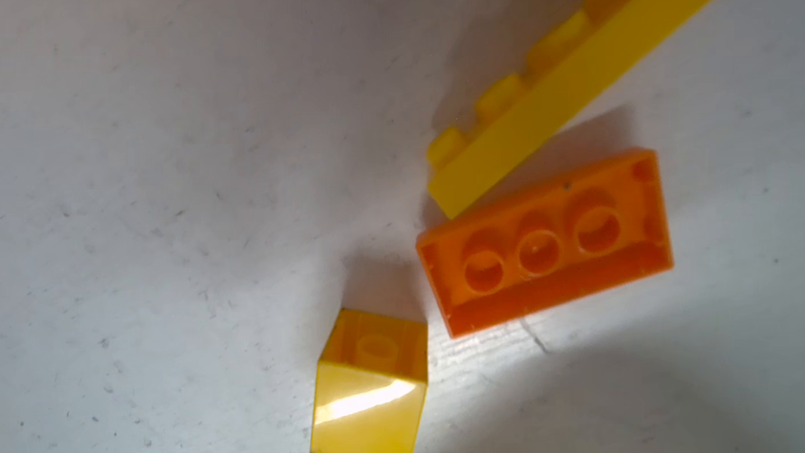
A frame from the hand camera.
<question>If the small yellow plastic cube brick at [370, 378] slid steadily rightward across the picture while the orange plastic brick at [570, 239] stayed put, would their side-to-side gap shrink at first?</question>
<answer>yes</answer>
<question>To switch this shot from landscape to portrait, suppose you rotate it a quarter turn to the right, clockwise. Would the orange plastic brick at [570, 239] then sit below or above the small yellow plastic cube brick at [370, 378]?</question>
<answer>below</answer>
